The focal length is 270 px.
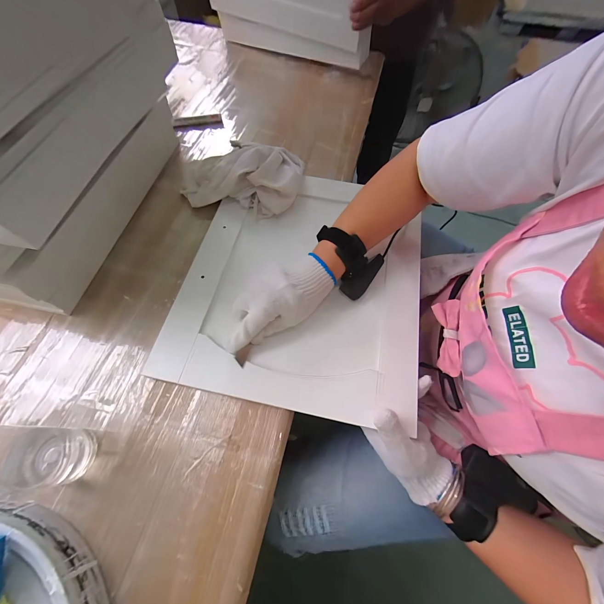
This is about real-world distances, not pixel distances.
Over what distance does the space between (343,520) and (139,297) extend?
15.59 inches

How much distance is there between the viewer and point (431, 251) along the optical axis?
565 millimetres

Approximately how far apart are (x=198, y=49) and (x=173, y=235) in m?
0.65

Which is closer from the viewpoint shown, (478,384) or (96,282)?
(478,384)

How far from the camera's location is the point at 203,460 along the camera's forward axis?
11.78 inches

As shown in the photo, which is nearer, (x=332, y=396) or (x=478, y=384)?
(x=478, y=384)

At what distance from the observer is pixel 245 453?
0.30m

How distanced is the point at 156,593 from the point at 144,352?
24.1 cm

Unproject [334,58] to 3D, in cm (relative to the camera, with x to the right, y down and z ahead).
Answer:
(7.7, -57.0, 62.3)

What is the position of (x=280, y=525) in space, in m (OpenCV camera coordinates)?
(-0.026, 0.270, 0.322)

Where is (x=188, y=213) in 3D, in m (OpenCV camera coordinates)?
(-0.195, -0.151, 0.456)

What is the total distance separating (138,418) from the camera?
317 millimetres

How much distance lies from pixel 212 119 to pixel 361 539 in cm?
76.3

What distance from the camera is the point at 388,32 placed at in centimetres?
65.7

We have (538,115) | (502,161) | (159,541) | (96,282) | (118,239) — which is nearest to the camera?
(538,115)

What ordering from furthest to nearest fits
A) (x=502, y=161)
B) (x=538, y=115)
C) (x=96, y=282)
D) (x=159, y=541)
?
1. (x=96, y=282)
2. (x=159, y=541)
3. (x=502, y=161)
4. (x=538, y=115)

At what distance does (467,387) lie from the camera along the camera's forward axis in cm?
28.3

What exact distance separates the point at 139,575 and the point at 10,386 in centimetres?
26.9

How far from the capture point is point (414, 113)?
140.7 centimetres

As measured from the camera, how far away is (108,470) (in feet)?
0.96

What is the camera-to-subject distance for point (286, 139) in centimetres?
55.1

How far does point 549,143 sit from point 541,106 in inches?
1.11

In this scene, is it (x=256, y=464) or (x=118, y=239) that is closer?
(x=256, y=464)
